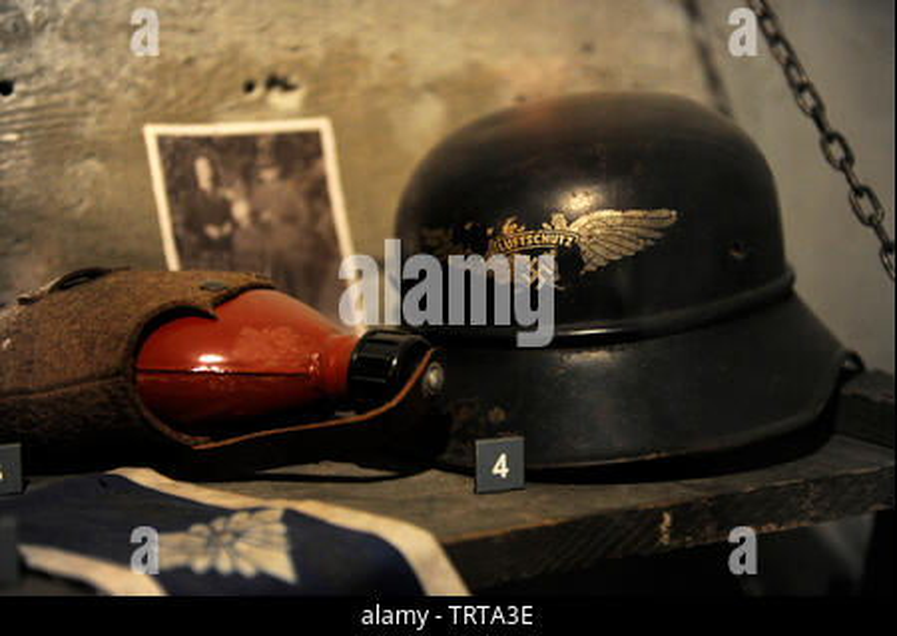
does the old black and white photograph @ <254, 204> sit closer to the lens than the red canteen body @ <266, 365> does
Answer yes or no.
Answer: No
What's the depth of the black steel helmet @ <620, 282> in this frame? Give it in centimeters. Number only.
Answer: 75.1
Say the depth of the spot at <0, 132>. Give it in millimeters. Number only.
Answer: 847
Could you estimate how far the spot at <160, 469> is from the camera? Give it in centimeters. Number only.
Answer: 72.6
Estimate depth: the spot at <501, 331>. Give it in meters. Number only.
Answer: 0.761
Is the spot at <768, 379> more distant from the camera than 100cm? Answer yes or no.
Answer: No
